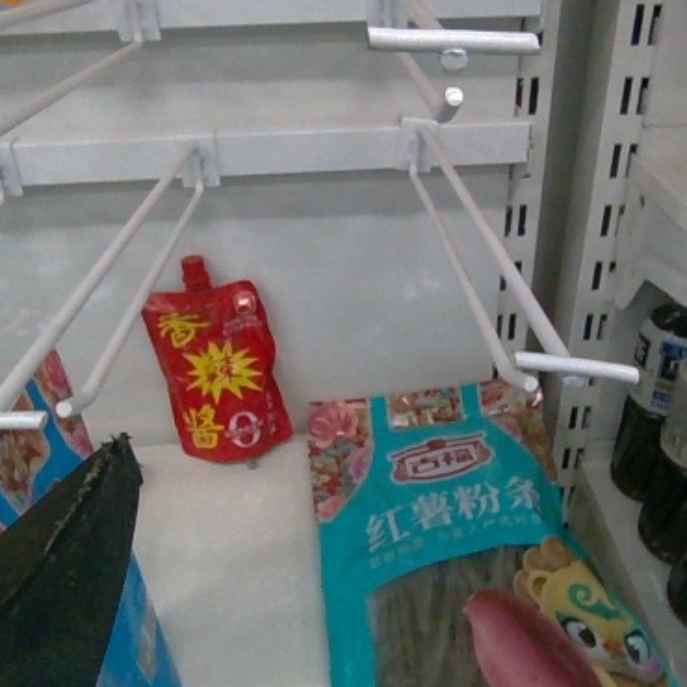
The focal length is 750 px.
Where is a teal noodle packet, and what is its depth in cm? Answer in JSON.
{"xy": [474, 621], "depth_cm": 43.3}
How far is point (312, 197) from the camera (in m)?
0.540
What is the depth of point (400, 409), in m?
0.626
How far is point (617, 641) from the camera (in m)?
0.432
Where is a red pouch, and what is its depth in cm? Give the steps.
Location: (210, 331)
Endpoints: (164, 374), (272, 341)
Apparent size = √((272 - 164)² + (374 - 341)²) = 113 px
True size ≈ 8.9 cm
Depth = focal length · true size / apparent size = 750 · 8.9 / 113 = 59.1 cm
